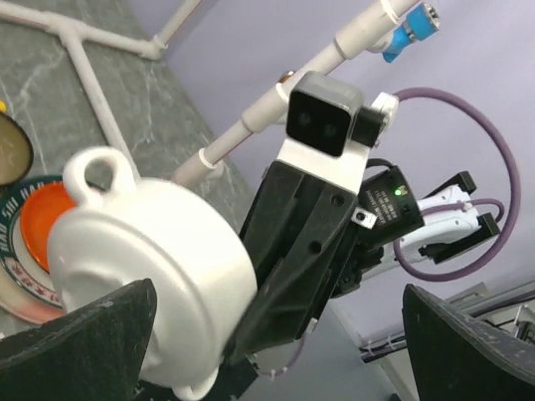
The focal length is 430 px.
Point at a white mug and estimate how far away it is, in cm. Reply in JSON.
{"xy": [142, 231], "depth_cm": 18.4}
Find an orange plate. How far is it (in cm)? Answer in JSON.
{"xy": [49, 203], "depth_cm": 54.3}
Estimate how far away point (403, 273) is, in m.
0.914
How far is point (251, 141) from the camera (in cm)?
94.5
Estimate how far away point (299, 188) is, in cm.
26.4
